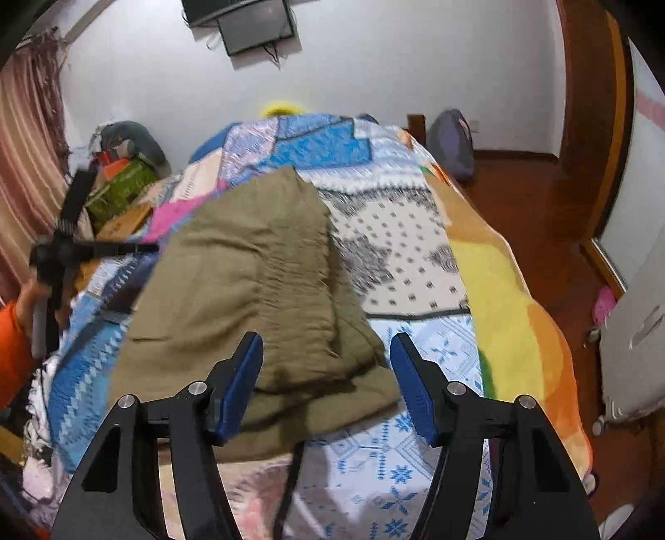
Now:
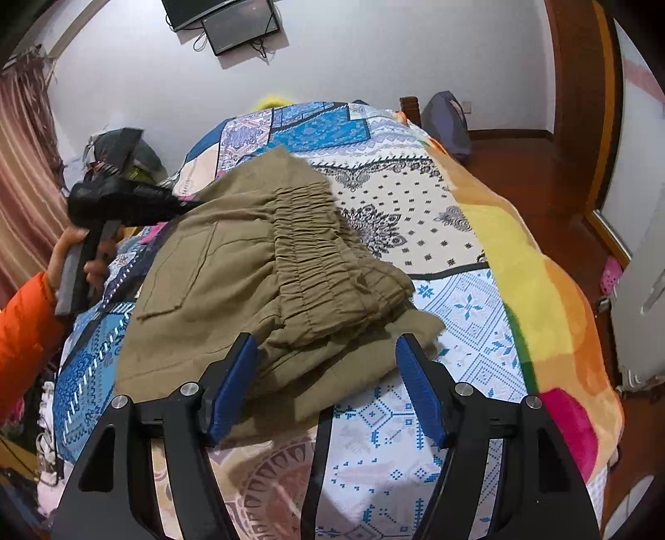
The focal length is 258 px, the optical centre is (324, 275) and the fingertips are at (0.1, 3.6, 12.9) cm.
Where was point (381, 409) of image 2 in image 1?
[349, 441]
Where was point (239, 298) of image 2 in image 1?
[223, 336]
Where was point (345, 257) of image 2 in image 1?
[324, 313]
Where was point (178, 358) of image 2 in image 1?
[167, 382]
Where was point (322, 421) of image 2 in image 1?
[296, 449]
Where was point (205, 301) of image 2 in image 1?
[191, 334]
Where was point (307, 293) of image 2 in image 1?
[283, 345]
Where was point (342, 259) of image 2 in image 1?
[321, 314]
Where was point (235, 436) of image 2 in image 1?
[220, 455]
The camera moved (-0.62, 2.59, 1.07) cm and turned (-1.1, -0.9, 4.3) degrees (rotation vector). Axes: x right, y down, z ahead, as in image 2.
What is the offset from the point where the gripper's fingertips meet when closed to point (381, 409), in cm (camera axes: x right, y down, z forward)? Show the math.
In image 1: (349, 441)
Lens distortion: too large to triangulate
Depth ≈ 13.1 cm
Right of the camera ≈ 3.3 cm
Down from the camera ≈ 7.7 cm
Offset = (right, down, depth) - fingertips = (3.3, 7.7, 13.1) - (0.1, 3.6, 12.9) = (3.2, 4.1, 0.2) cm
Between the fingers? no
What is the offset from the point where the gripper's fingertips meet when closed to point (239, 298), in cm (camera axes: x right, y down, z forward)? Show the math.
In image 1: (223, 336)
Lens distortion: too large to triangulate
Depth ≈ 14.5 cm
Right of the camera ≈ -5.0 cm
Down from the camera ≈ 1.4 cm
Offset = (right, down, depth) - fingertips = (-5.0, 1.4, 14.5) - (0.1, 3.6, 12.9) = (-5.1, -2.2, 1.6) cm
Between the fingers? no
